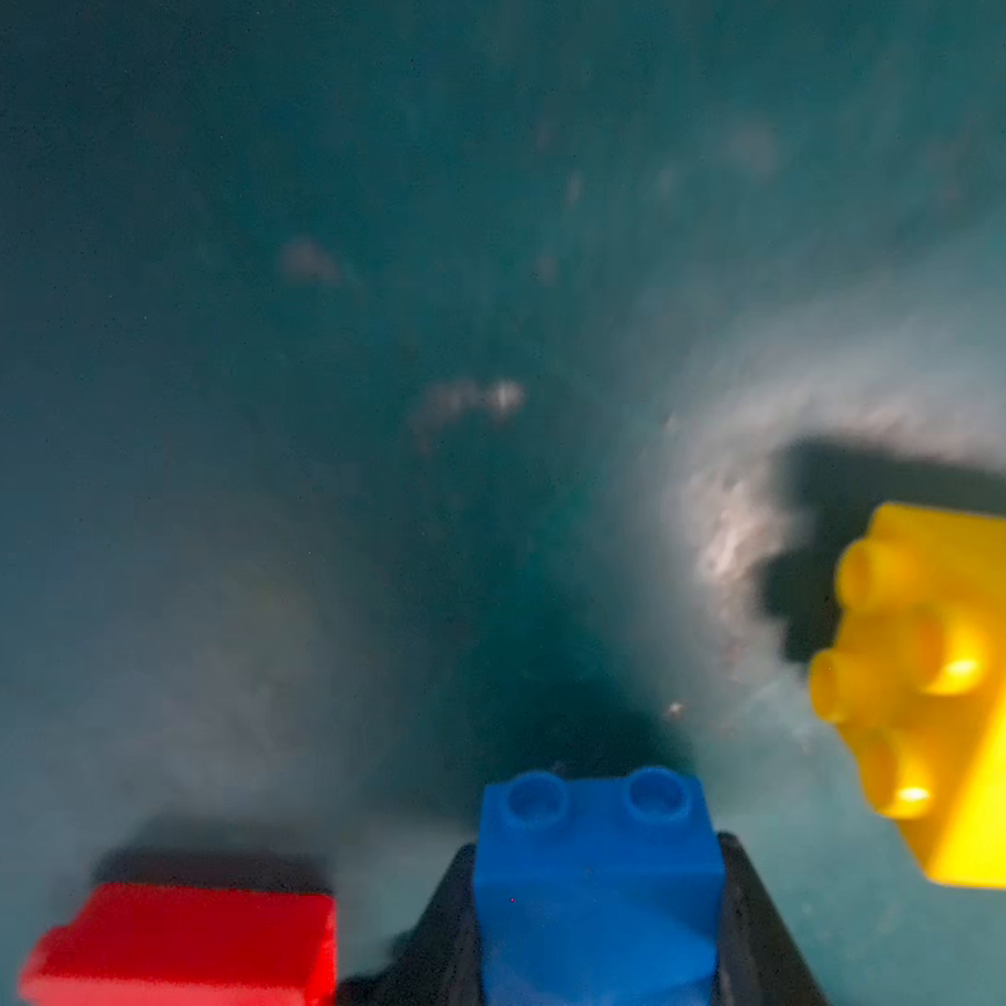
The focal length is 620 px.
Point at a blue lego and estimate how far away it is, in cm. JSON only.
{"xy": [600, 866], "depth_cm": 8.0}
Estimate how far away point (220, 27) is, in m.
0.07
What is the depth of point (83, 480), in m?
0.08
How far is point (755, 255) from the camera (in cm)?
7.6
